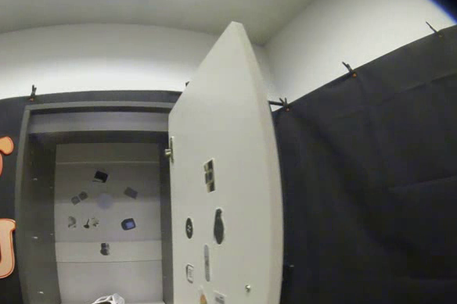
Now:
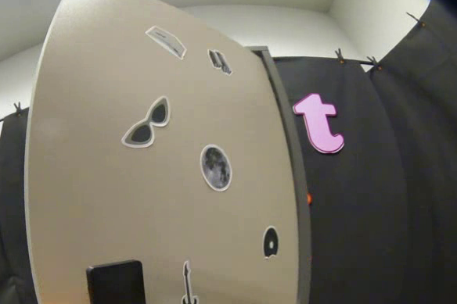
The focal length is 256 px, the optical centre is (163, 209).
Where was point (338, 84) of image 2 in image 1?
hidden
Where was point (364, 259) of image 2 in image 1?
hidden
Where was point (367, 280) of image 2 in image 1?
hidden
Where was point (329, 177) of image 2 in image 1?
hidden
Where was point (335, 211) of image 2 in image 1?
hidden
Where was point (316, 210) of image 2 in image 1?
hidden
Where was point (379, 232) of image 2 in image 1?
hidden
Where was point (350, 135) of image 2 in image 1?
hidden
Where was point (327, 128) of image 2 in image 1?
hidden
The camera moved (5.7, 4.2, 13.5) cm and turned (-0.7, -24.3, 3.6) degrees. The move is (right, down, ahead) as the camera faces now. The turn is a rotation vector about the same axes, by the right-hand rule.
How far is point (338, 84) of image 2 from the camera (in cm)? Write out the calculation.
In image 1: hidden, so can't triangulate
Depth ≈ 77.9 cm
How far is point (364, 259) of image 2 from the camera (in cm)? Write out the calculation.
In image 1: hidden, so can't triangulate
Depth ≈ 73.2 cm
